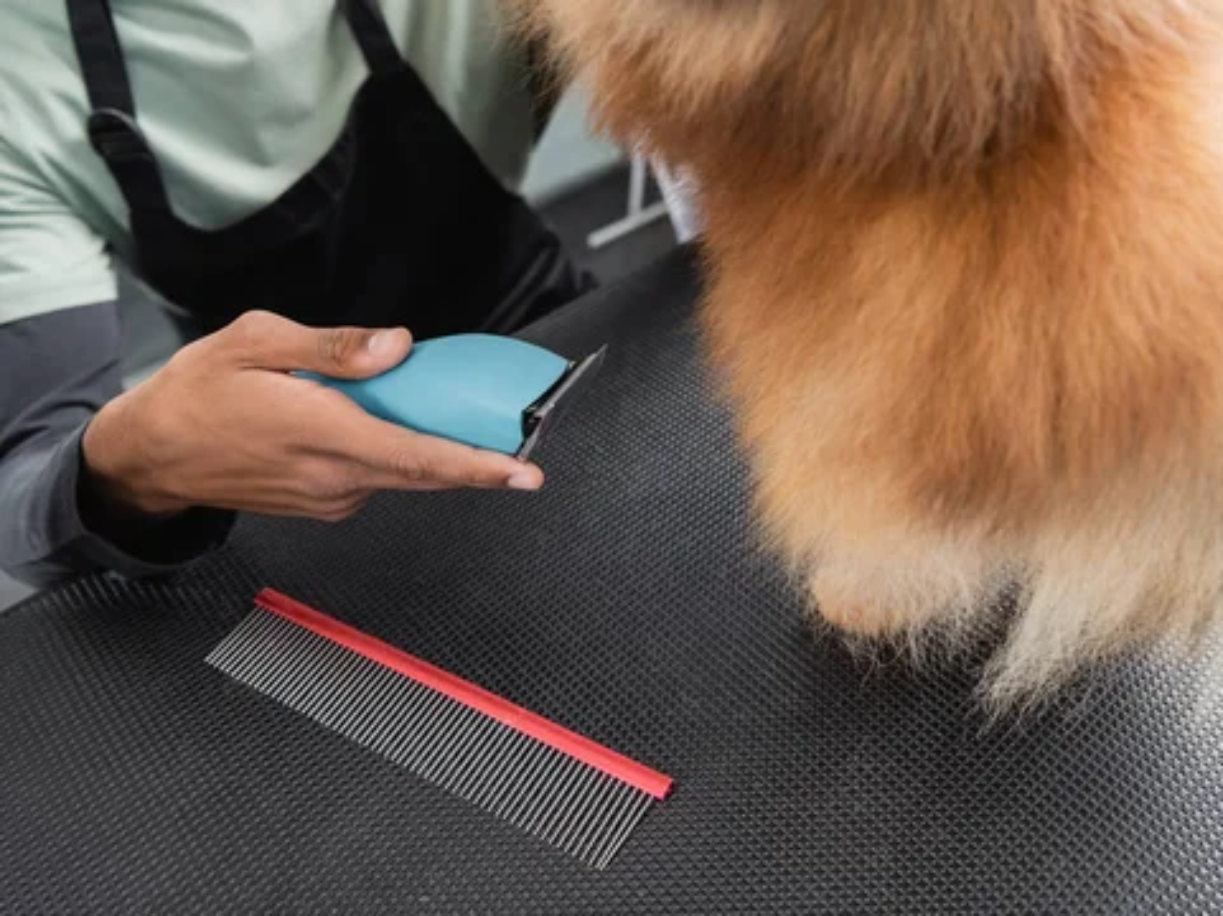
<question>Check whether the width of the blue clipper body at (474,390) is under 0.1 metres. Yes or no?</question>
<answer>Yes.</answer>
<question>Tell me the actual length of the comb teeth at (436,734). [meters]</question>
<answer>0.181 metres.</answer>
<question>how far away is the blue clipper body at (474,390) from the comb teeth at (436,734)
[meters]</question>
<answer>0.152 metres.</answer>
